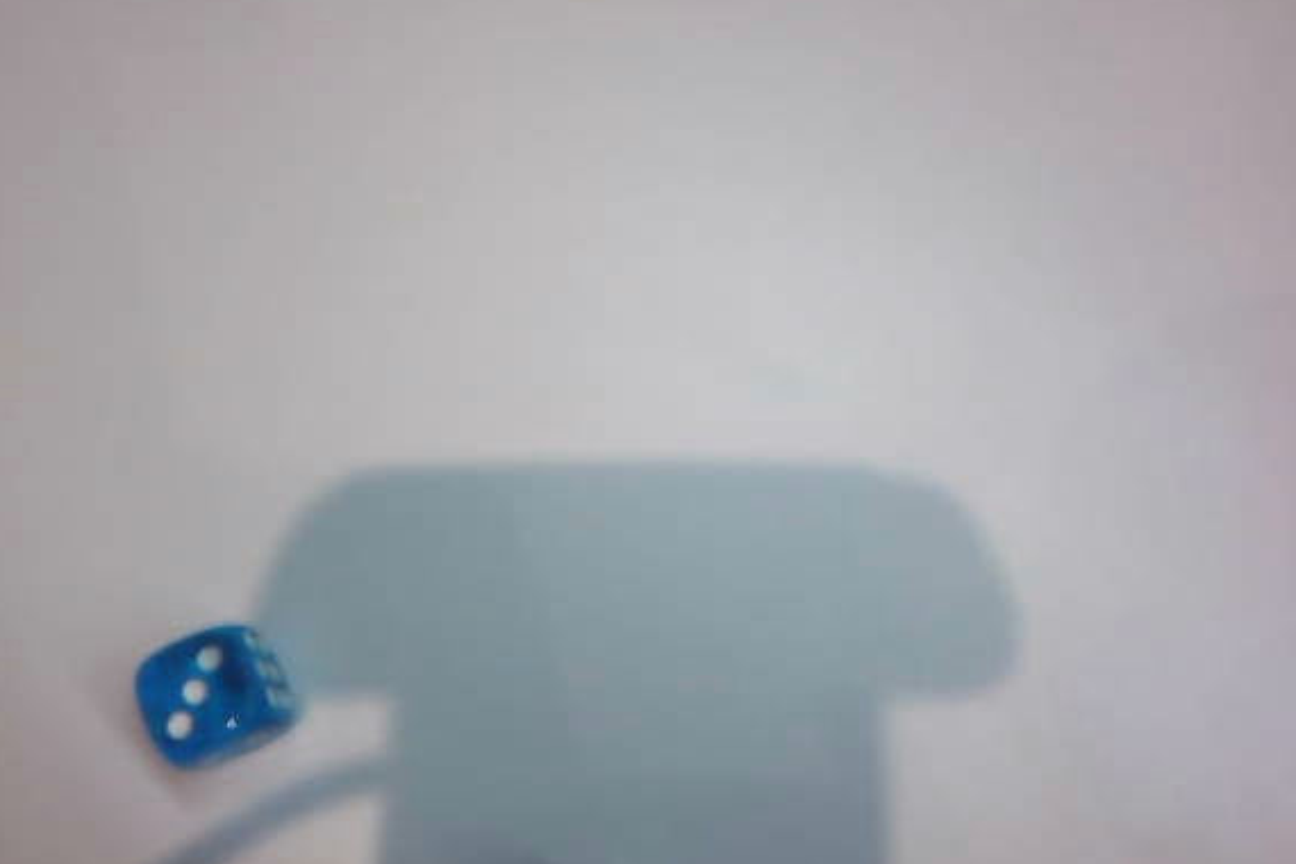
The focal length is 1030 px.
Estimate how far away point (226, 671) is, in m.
0.105
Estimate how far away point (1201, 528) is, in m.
0.117
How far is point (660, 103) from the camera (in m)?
0.135
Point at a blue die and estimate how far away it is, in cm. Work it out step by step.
Location: (217, 696)
Edge pixels: (184, 637), (241, 750)
Apparent size = √((241 - 184)² + (750 - 637)²) = 127 px
Physical size ≈ 1.3 cm
Depth = focal length × physical size / apparent size = 1030 × 1.3 / 127 = 10.5 cm
